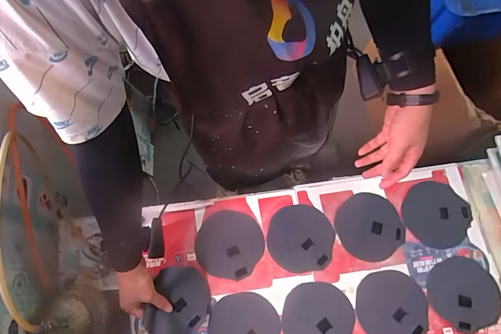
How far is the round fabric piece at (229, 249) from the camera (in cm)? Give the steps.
Opposite edges: (229, 210), (229, 279)
Actual span ≈ 15.3 cm
Apparent span = 279 − 210 = 69 px
Focal length ≈ 320 px
Distance from the camera = focal length × actual span / apparent span = 320 × 15.3 / 69 = 71.0 cm
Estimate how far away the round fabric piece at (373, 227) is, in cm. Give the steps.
Opposite edges: (334, 226), (404, 226)
Actual span ≈ 15.5 cm
Apparent span = 404 − 334 = 70 px
Distance from the camera = focal length × actual span / apparent span = 320 × 15.5 / 70 = 70.9 cm
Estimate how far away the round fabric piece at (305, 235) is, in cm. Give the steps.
Opposite edges: (300, 204), (300, 274)
Actual span ≈ 15.3 cm
Apparent span = 274 − 204 = 70 px
Distance from the camera = focal length × actual span / apparent span = 320 × 15.3 / 70 = 69.9 cm
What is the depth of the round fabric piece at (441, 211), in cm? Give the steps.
Opposite edges: (401, 214), (472, 214)
Actual span ≈ 15.9 cm
Apparent span = 472 − 401 = 71 px
Distance from the camera = focal length × actual span / apparent span = 320 × 15.9 / 71 = 71.7 cm
